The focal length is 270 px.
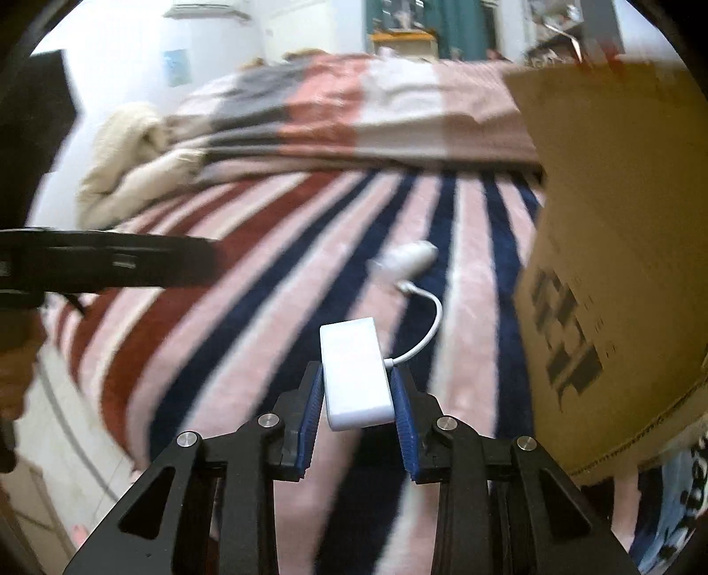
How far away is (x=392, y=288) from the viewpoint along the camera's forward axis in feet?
0.73

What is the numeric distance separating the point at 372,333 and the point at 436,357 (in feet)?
0.20

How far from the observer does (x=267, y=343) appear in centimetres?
18.7

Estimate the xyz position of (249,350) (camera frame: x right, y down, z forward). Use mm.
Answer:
(-74, 34, 183)

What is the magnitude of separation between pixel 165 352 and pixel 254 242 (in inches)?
6.34

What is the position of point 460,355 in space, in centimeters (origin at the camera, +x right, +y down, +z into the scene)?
(7.0, 3.5, 16.6)

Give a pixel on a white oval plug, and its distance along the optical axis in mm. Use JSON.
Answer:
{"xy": [408, 258], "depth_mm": 219}

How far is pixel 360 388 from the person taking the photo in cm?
10.9

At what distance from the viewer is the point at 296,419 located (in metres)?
0.08

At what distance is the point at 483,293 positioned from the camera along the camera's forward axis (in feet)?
0.68

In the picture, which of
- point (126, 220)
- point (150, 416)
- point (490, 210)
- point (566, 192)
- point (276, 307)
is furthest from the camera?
point (126, 220)

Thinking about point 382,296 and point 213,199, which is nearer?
point 382,296

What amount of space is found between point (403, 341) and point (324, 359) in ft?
0.25

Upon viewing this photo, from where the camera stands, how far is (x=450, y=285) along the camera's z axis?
8.53 inches

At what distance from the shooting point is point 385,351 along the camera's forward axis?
0.18 meters

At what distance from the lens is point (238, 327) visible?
0.20m

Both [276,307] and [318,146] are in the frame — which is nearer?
[276,307]

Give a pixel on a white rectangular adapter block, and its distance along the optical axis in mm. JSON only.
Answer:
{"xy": [356, 373], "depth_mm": 115}

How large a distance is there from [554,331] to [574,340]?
2.4 centimetres
